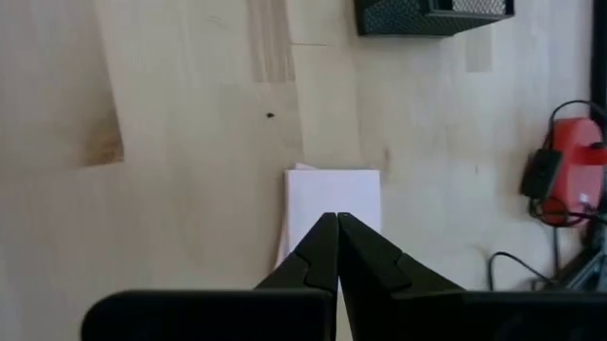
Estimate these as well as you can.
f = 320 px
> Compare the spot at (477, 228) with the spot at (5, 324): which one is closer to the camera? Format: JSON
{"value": "spot at (5, 324)"}
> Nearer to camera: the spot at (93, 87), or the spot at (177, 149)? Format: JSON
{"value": "spot at (93, 87)"}
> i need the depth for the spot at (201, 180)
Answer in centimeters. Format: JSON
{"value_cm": 16.6}
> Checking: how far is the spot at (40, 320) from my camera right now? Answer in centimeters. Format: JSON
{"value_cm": 13.1}
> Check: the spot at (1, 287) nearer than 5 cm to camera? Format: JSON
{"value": false}
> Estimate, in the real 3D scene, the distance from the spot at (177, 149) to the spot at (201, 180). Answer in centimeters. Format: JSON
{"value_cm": 2.0}
